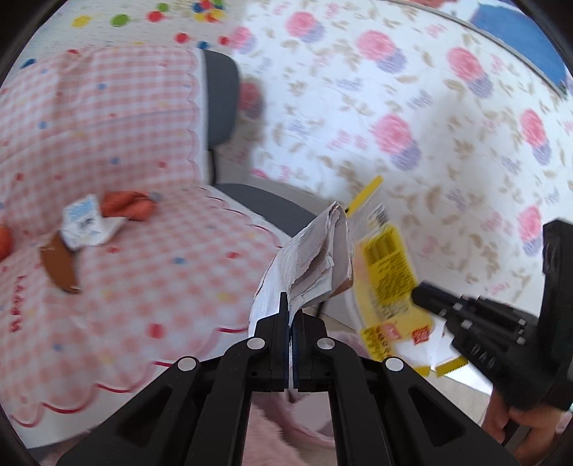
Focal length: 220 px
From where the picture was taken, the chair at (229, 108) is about 45.2 cm away.
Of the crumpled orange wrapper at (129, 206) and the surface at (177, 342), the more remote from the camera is the crumpled orange wrapper at (129, 206).
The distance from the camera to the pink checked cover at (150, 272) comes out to 22.5 cm.
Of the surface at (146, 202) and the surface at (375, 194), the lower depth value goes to the surface at (375, 194).
